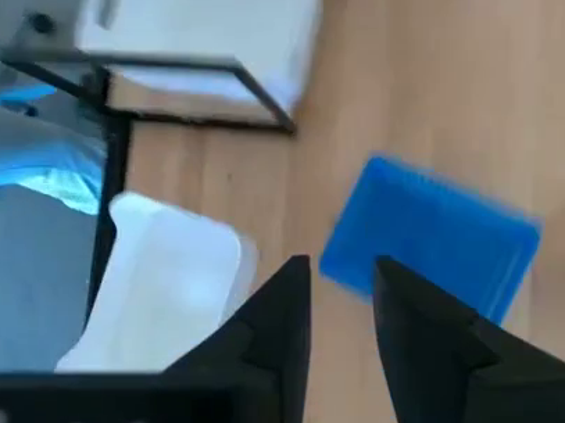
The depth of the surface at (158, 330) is 49.0 centimetres.
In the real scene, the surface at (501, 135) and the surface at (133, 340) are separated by 43.5 centimetres, point to point.
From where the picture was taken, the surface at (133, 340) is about 49.7 centimetres away.
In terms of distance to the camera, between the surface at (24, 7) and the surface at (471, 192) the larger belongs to the surface at (24, 7).
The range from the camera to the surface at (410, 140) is 43.2 centimetres.
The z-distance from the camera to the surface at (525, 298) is 39.7 centimetres.
